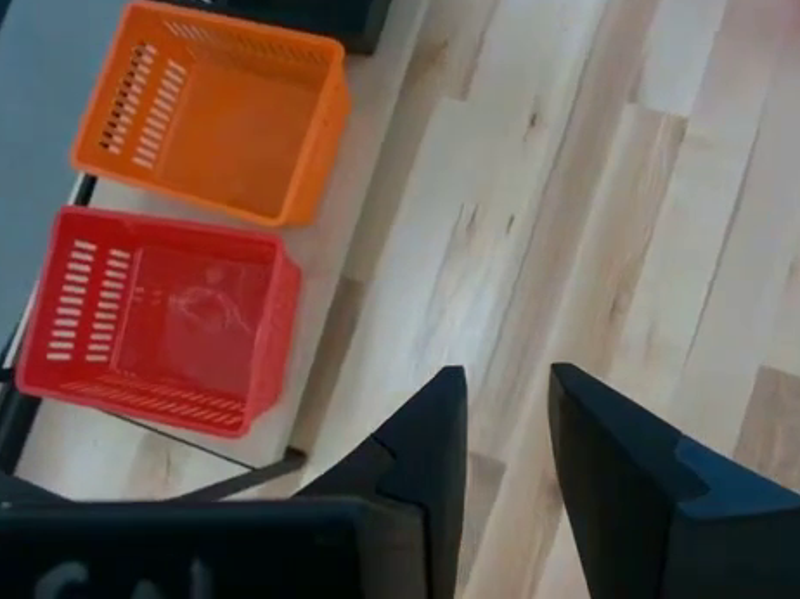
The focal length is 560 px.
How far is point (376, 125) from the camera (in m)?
0.390
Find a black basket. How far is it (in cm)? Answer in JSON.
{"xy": [335, 7], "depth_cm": 40.1}
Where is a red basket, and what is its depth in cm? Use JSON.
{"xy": [161, 324], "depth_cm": 38.5}
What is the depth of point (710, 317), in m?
0.363
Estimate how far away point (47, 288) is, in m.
0.332
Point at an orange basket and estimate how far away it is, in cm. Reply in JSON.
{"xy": [219, 106], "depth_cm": 39.5}
